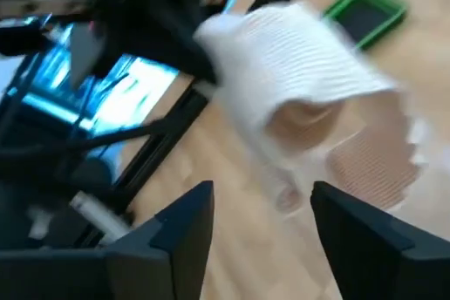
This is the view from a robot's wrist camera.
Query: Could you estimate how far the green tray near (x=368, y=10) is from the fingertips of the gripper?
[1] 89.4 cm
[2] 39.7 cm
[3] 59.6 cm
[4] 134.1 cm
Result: 2
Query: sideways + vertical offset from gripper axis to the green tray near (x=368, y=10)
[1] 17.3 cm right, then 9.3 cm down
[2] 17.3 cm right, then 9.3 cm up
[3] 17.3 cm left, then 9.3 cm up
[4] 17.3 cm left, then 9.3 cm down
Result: 2
